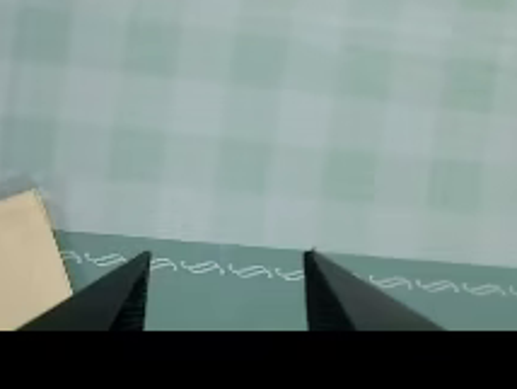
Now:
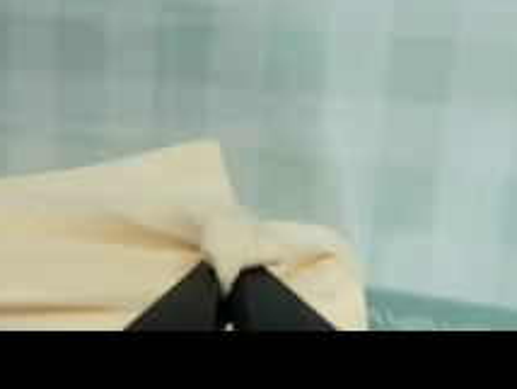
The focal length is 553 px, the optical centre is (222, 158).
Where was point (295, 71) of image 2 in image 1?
[173, 56]
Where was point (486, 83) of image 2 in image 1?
[331, 75]
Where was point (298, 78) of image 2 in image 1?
[175, 63]
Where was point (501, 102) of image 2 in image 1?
[342, 91]
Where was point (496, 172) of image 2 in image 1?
[340, 150]
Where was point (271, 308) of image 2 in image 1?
on the gripper
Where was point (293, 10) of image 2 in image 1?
[172, 3]
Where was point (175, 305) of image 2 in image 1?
on the gripper
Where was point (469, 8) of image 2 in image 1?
[317, 13]
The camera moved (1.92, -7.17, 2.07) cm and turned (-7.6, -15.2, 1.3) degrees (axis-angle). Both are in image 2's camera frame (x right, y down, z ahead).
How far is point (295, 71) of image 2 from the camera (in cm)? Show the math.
Match in image 1: (173, 56)
Lens distortion: small
Corrected for the turn = (173, 56) rotated by (7.6, 15.2, -1.3) degrees = (319, -25)
Disparity in y = -25 - 71 = -96 px
Pixels from centre = -25 - 158 = -183 px
Depth = (focal length × move down - pixels from centre × move ahead) / disparity = (553 × (-7.17) - (-183) × 2.07) / (-96) = (-3965.01 - (-378.81)) / (-96) = -3586.2 / (-96) = 37.4 cm
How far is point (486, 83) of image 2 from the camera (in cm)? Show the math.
Match in image 1: (331, 75)
Lens distortion: small
Corrected for the turn = (331, 75) rotated by (7.6, 15.2, -1.3) degrees = (499, -19)
Disparity in y = -19 - 83 = -102 px
Pixels from centre = -19 - 158 = -177 px
Depth = (focal length × move down - pixels from centre × move ahead) / disparity = (553 × (-7.17) - (-177) × 2.07) / (-102) = (-3965.01 - (-366.39)) / (-102) = -3598.62 / (-102) = 35.3 cm
